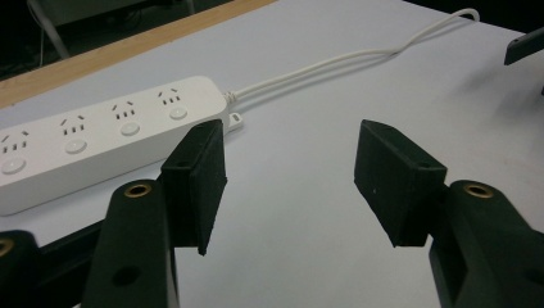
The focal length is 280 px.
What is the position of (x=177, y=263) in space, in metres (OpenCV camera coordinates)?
(-0.066, 0.077, 0.195)

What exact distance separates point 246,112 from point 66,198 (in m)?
0.181

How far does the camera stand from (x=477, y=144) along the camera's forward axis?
27.6 cm

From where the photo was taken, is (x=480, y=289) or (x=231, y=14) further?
(x=231, y=14)

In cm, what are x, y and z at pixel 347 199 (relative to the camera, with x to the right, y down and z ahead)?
(6.2, 3.8, 23.1)

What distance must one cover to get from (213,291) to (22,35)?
204.8 cm

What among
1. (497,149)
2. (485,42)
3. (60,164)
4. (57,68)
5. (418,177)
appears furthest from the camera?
(485,42)

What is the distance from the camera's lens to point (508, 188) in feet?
0.790

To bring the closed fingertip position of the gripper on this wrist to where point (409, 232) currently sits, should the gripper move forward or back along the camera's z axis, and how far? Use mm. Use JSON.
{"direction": "back", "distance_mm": 28}

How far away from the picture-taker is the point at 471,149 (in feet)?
0.887

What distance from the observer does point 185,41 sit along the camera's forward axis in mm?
402

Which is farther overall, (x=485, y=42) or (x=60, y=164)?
(x=485, y=42)

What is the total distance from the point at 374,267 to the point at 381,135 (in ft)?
0.440

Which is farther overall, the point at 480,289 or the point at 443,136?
the point at 443,136

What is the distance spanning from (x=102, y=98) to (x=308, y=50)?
270 millimetres

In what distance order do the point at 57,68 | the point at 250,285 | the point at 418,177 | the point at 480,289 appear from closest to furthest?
1. the point at 480,289
2. the point at 418,177
3. the point at 250,285
4. the point at 57,68

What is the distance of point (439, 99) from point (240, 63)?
0.248 metres

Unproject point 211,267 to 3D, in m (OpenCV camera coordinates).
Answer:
(-0.043, 0.079, 0.193)

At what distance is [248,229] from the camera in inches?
8.38

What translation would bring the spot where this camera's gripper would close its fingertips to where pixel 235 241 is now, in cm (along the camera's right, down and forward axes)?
(-3.7, 6.3, 9.4)

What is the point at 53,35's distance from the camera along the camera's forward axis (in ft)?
4.729

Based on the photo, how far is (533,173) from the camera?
25.1cm

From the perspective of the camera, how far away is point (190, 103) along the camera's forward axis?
0.260 metres

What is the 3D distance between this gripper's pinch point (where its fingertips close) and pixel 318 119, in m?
0.194

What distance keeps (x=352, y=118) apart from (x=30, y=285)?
284 mm

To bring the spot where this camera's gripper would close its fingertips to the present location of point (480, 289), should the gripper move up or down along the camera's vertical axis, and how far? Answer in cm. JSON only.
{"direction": "down", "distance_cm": 2.4}

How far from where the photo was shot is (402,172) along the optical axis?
0.269 ft
